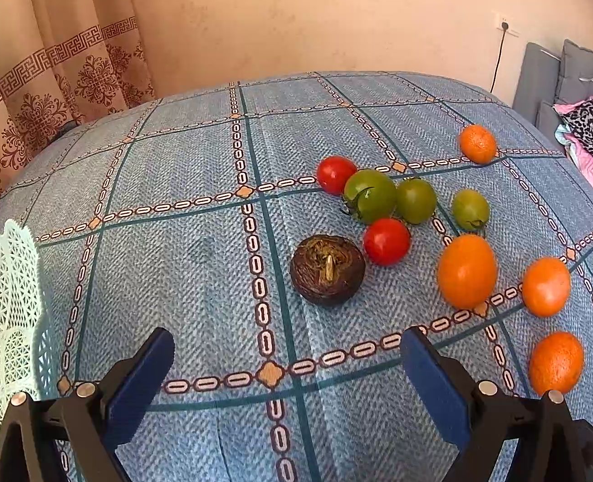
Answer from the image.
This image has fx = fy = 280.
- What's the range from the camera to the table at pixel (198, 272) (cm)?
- 15.7 centimetres.
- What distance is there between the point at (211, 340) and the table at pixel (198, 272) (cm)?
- About 4.4 centimetres, straight-line.
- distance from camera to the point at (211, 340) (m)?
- I'd say 0.132 metres.
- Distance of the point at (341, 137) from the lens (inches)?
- Approximately 9.5 inches.
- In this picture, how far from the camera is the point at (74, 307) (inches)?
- Looks like 5.4 inches.
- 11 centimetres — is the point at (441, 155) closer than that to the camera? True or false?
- False.
